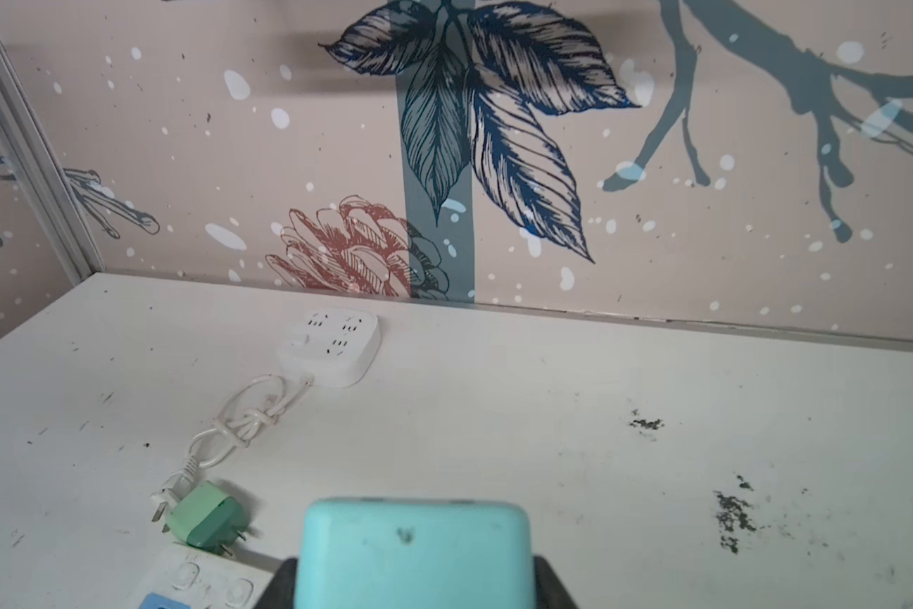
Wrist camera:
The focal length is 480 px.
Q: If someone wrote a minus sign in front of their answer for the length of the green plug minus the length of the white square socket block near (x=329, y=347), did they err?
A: no
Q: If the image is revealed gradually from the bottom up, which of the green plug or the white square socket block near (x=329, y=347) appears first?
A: the green plug
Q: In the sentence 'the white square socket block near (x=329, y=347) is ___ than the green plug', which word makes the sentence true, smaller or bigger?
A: bigger
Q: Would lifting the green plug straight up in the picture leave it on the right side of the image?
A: no
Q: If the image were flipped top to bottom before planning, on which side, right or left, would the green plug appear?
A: left
